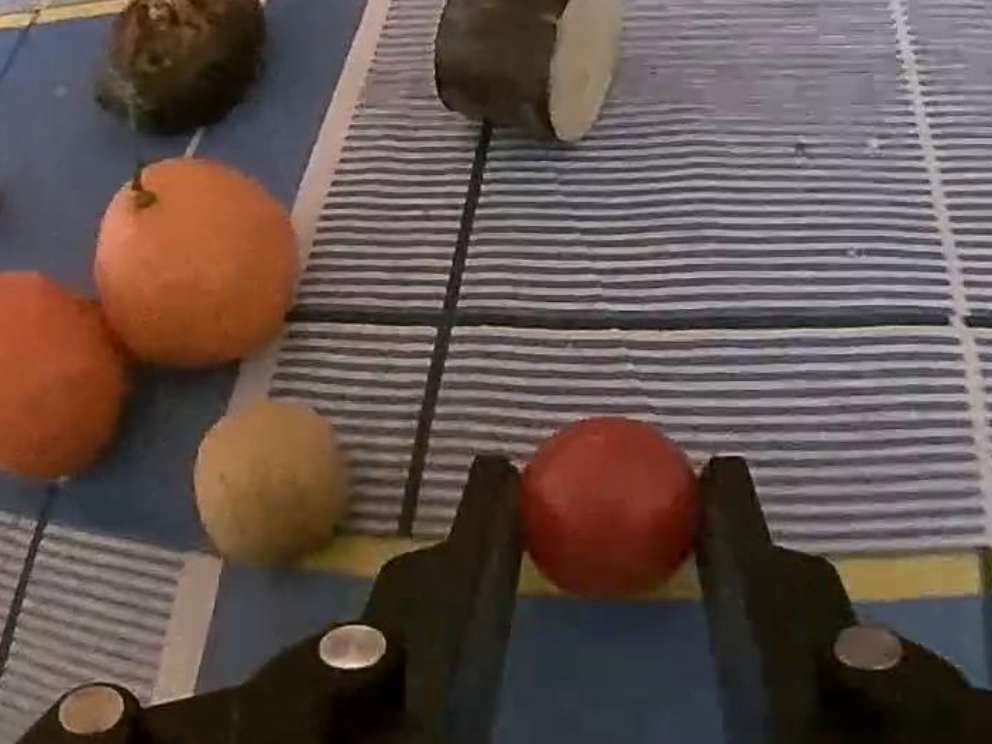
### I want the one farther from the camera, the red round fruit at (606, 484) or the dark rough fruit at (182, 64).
The dark rough fruit.

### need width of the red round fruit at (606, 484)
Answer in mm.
22 millimetres.

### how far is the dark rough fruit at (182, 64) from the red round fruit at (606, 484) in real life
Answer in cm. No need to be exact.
15 centimetres.

